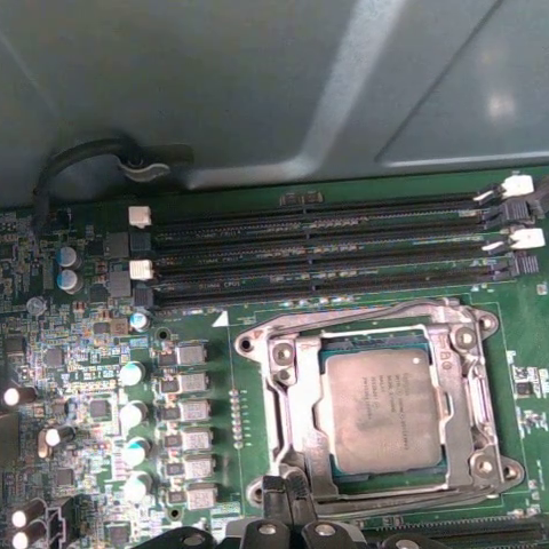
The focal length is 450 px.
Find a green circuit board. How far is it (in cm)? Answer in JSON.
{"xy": [222, 389], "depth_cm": 17.4}
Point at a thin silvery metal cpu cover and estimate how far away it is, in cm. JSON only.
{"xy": [394, 332], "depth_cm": 17.3}
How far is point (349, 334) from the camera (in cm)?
17.3
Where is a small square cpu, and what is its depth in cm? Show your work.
Position in the image: (384, 410)
Endpoints: (371, 350), (385, 473)
Size in the image = √((385 - 371)² + (473 - 350)²) = 124 px
Real size ≈ 4.4 cm
Distance = focal length · real size / size in the image = 450 · 4.4 / 124 = 16.0 cm
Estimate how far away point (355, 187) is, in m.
0.185
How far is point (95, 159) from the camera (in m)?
0.157
